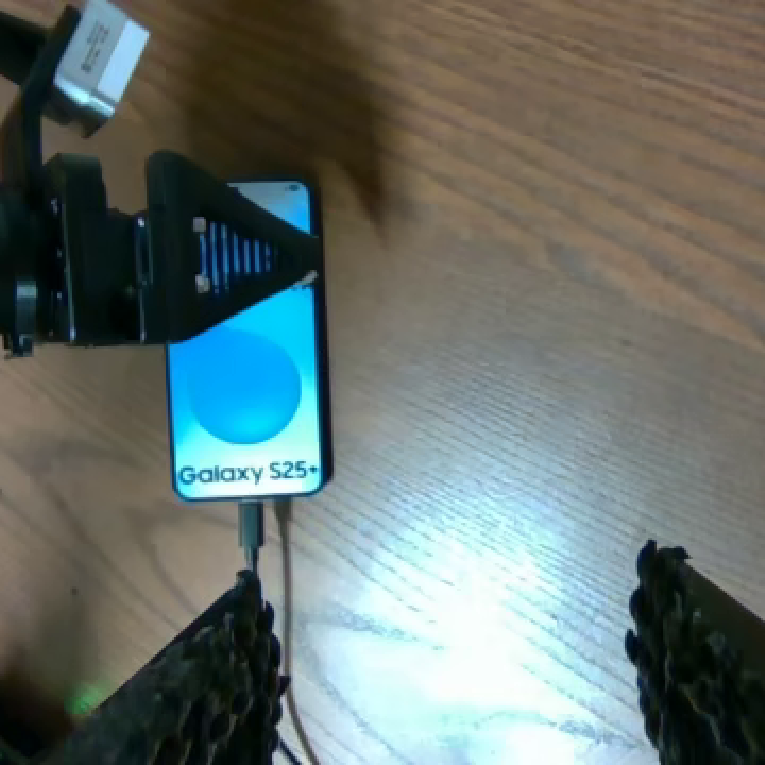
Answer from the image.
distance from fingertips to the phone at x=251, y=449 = 25.7 centimeters.
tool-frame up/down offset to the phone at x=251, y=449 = 10.0 centimeters down.
